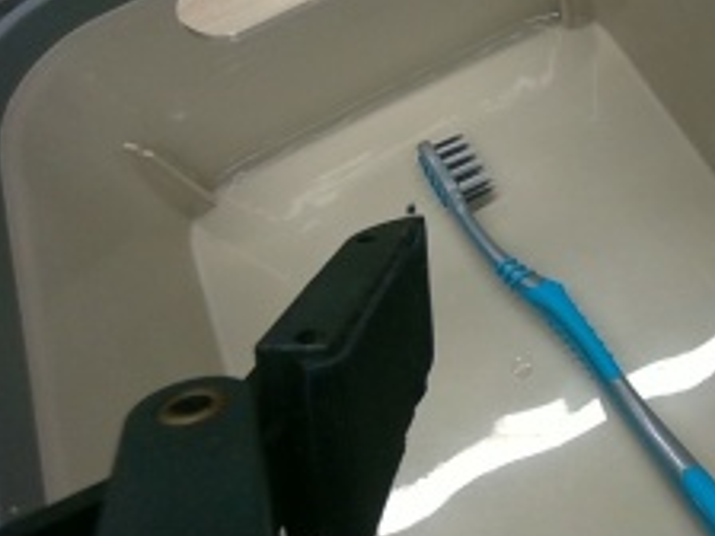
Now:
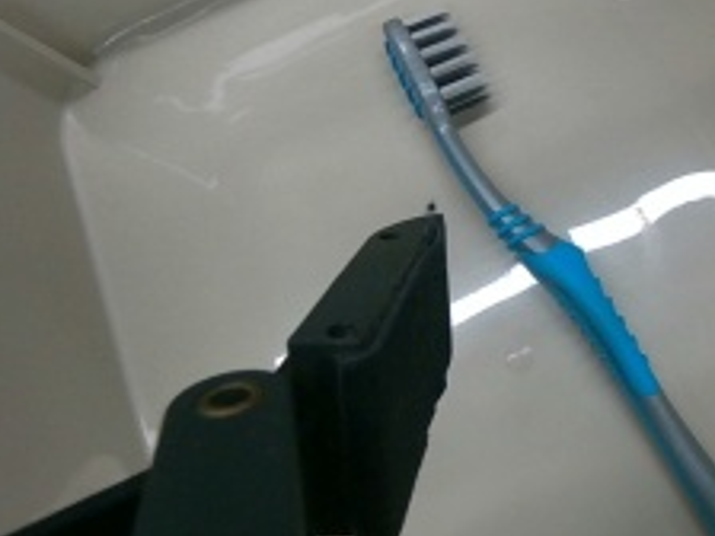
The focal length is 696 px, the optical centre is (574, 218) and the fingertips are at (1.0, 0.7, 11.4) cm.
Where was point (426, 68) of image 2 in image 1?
[448, 171]
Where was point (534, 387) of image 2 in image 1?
[532, 387]
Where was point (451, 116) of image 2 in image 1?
[467, 203]
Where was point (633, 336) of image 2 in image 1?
[602, 341]
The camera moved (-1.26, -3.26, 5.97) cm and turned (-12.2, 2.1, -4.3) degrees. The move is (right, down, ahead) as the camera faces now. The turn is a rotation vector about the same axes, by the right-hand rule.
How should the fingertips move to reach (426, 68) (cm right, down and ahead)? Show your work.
In image 1: (448, 171)
Lens distortion: small
Corrected for the turn = (448, 171) rotated by (12.2, -2.1, 4.3) degrees = (426, 6)
Shift in y = 6 − 68 = -62 px
Pixels from centre = 6 − 218 = -212 px
Depth = (focal length × move down − pixels from centre × move ahead) / shift = (696 × (-3.26) − (-212) × 5.97) / (-62) = (-2268.96 − (-1265.64)) / (-62) = -1003.32 / (-62) = 16.2 cm
Right of the camera = (x − centre x) × depth / focal length = (426 − 574) × 16.2 / 696 = -3.4 cm
Down from the camera = (y − centre y) × depth / focal length = (68 − 218) × 16.2 / 696 = -3.5 cm
From the fingertips = (right, down, depth) − fingertips = (-3.4, -3.5, 16.2) − (1.0, 0.7, 11.4) = (-4.4, -4.2, 4.8) cm
Between the fingers? no
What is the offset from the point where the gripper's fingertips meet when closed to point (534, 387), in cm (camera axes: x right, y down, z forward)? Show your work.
In image 1: (532, 387)
Lens distortion: small
Corrected for the turn = (532, 387) rotated by (12.2, -2.1, 4.3) degrees = (501, 232)
Shift in y = 232 − 387 = -155 px
Pixels from centre = 232 − 218 = 14 px
Depth = (focal length × move down − pixels from centre × move ahead) / shift = (696 × (-3.26) − 14 × 5.97) / (-155) = (-2268.96 − 83.58) / (-155) = -2352.54 / (-155) = 15.2 cm
Right of the camera = (x − centre x) × depth / focal length = (534 − 574) × 15.2 / 696 = -0.9 cm
Down from the camera = (y − centre y) × depth / focal length = (387 − 218) × 15.2 / 696 = 3.7 cm
From the fingertips = (right, down, depth) − fingertips = (-0.9, 3.7, 15.2) − (1.0, 0.7, 11.4) = (-1.9, 3.0, 3.8) cm
Between the fingers? no
